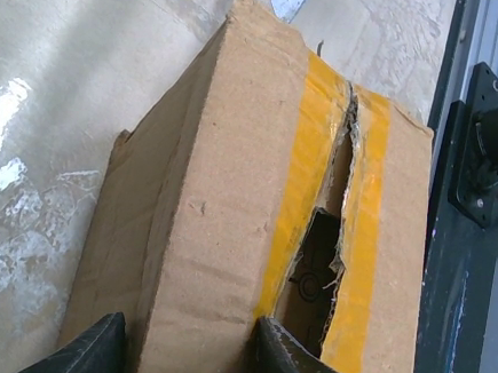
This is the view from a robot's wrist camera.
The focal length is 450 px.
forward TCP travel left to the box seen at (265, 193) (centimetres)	3.1
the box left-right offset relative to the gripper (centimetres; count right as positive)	2.5
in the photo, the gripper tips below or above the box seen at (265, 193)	below
